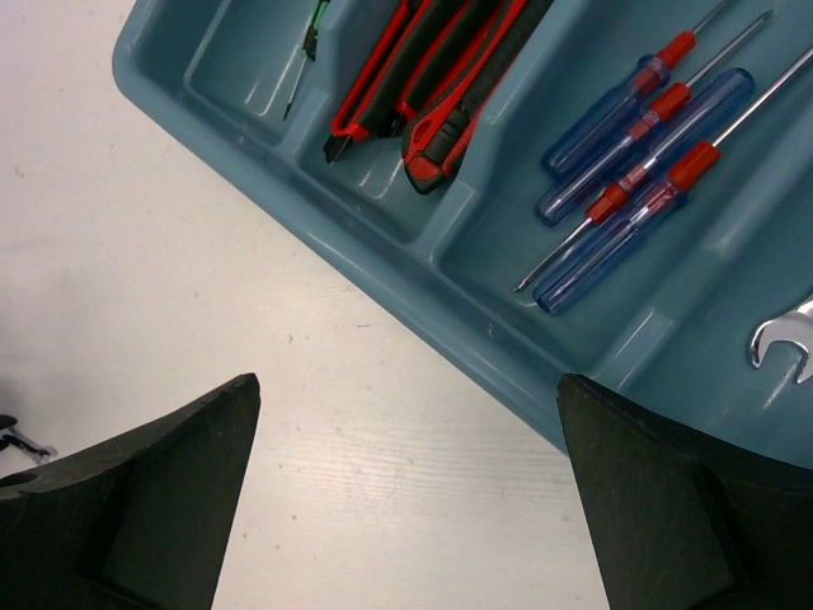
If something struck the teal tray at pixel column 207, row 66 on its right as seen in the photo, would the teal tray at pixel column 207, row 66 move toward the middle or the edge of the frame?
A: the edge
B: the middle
A
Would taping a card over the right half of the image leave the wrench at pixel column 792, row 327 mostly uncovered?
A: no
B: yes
A
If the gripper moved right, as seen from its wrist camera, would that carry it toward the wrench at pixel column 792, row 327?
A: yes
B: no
A
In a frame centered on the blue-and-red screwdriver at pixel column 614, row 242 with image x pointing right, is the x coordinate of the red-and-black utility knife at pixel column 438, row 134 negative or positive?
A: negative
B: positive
A
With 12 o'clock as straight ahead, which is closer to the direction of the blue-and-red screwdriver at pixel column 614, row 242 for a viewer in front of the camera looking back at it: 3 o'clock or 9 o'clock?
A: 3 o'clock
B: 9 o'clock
B
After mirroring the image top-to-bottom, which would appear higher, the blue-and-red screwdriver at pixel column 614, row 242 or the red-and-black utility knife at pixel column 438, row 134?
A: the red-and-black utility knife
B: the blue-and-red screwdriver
B
